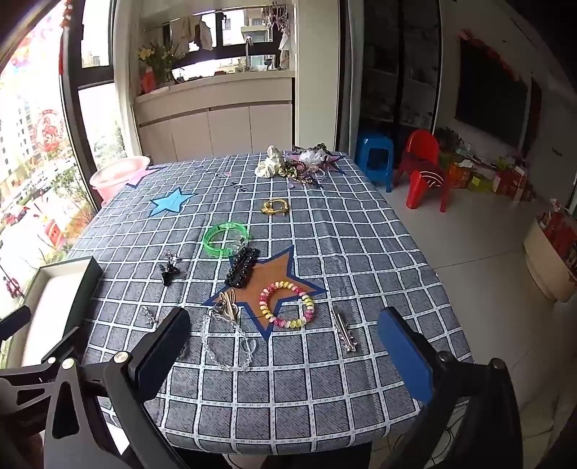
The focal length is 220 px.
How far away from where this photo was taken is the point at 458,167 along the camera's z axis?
1.59 metres

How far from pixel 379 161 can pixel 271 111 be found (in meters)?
0.90

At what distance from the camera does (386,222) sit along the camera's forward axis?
1.353 ft

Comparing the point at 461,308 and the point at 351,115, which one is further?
the point at 351,115

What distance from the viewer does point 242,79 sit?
112.0cm

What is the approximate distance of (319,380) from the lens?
0.680ft

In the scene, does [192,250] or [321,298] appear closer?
[321,298]

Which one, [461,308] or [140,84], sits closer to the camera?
[461,308]

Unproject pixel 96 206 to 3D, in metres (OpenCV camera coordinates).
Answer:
(-1.235, -0.265, 1.069)

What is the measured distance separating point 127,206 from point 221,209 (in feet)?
0.98

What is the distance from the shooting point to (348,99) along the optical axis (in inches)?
45.62

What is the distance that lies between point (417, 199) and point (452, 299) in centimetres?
81.2

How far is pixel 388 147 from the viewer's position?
1.42 m

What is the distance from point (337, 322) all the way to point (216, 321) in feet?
0.49

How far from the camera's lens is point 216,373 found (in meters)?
0.21

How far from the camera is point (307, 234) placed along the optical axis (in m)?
0.39

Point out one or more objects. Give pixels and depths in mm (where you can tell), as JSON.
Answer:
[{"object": "coil bracelet", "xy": [287, 305]}, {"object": "blue stool", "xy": [375, 159], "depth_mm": 1525}, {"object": "gold hair tie", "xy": [276, 206]}, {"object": "clear bead necklace", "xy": [227, 343]}, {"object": "silver clip", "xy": [344, 334], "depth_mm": 239}]

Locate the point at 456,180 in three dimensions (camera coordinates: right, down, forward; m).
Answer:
(1.776, -0.668, 1.672)
